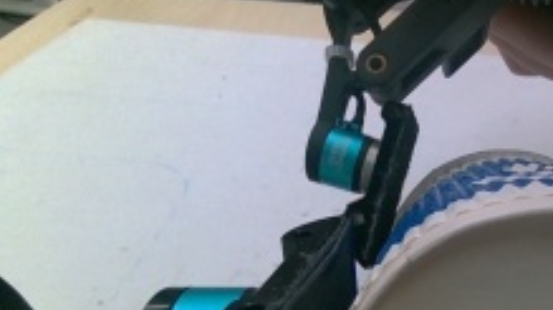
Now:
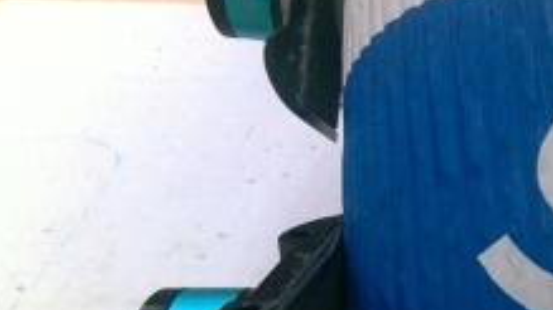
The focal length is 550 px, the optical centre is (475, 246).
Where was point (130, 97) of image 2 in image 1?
[197, 123]
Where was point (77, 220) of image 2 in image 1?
[149, 241]
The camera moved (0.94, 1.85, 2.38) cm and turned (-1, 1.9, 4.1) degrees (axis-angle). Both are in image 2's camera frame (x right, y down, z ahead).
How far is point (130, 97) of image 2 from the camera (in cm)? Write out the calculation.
In image 1: (197, 123)
Lens distortion: small
Without the rotation = (197, 123) rotated by (1, -1.9, -4.1) degrees = (164, 132)
Disparity in y = 132 − 97 = 35 px
Pixels from centre = 132 − 246 = -114 px
Depth = (focal length × move down − pixels from centre × move ahead) ÷ disparity = (550 × 1.85 − (-114) × 2.38) ÷ 35 = (1017.5 − (-271.32)) ÷ 35 = 1288.82 ÷ 35 = 36.8 cm
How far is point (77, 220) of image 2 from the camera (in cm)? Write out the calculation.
In image 1: (149, 241)
Lens distortion: small
Without the rotation = (149, 241) rotated by (1, -1.9, -4.1) degrees = (124, 256)
Disparity in x = 124 − 77 = 47 px
Pixels from centre = 124 − 475 = -351 px
Depth = (focal length × move right − pixels from centre × move ahead) ÷ disparity = (550 × 0.94 − (-351) × 2.38) ÷ 47 = (517 − (-835.38)) ÷ 47 = 1352.38 ÷ 47 = 28.8 cm
